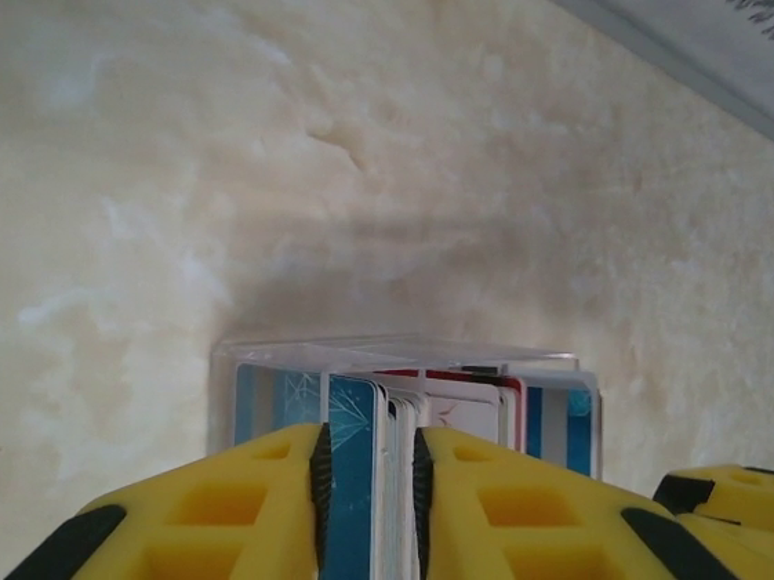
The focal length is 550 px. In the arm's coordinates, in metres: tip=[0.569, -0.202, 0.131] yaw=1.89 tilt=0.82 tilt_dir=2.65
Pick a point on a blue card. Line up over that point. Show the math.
Blue card: pixel (275, 399)
Spot straight below the gripper: (173, 375)
Offset right in the picture ≈ 0.024 m
Offset up in the picture ≈ -0.006 m
Picture right, in the arm's axes = (cos(yaw), sin(yaw)) = (cos(1.89), sin(1.89)) = (-0.314, 0.949)
Picture up, in the arm's axes = (-sin(yaw), cos(yaw)) = (-0.949, -0.314)
Move = offset right × picture right + offset up × picture up = 0.024 × (-0.314, 0.949) + (-0.006) × (-0.949, -0.314) = (-0.002, 0.025) m
Target = tip + move = (0.569, -0.202) + (-0.002, 0.025) = (0.567, -0.177) m
Length of the move = √((-0.002)² + 0.025²) = 0.025 m
Lined up to begin with (within 0.02 m)? 0.025 ≥ 0.02, so no
